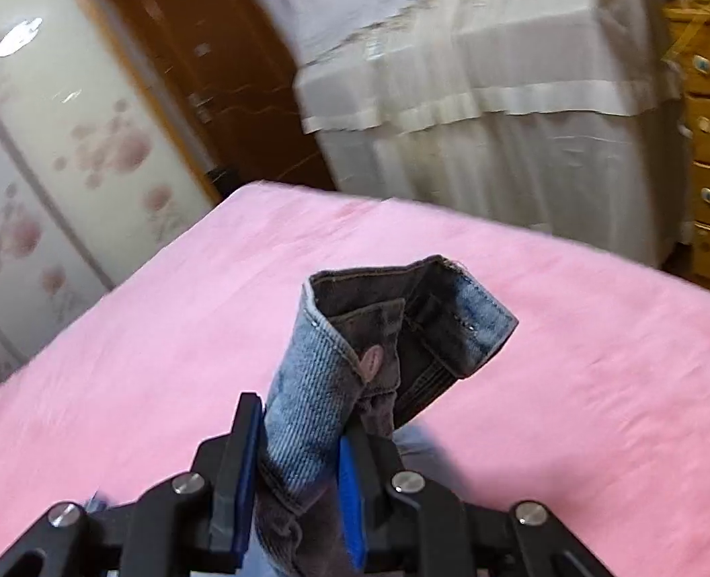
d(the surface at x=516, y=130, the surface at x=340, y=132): 0.9 m
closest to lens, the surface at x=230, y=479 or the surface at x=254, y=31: the surface at x=230, y=479
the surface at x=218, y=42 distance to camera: 2.4 m
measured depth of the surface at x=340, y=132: 1.7 m
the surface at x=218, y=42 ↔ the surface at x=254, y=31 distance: 0.3 m
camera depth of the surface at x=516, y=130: 1.0 m
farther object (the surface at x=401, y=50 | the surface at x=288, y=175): the surface at x=288, y=175
